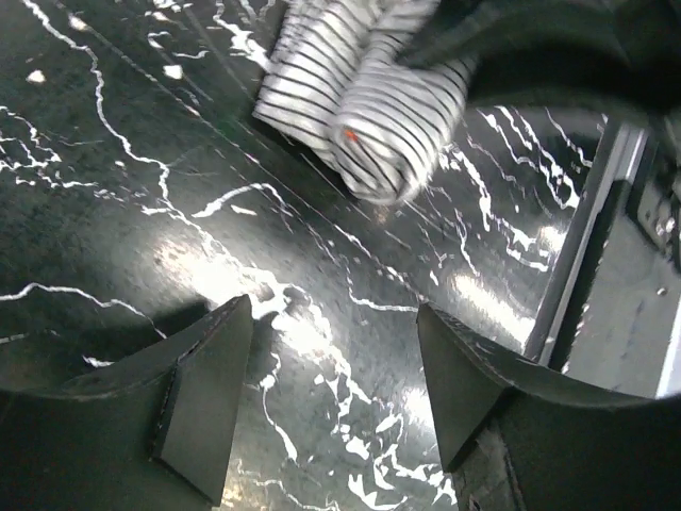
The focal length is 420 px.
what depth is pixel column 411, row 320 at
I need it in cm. Close to 23 cm.
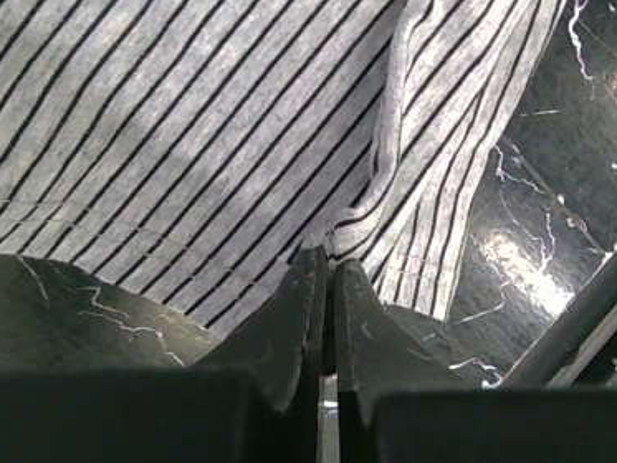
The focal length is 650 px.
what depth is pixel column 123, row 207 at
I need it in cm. Close to 17 cm.
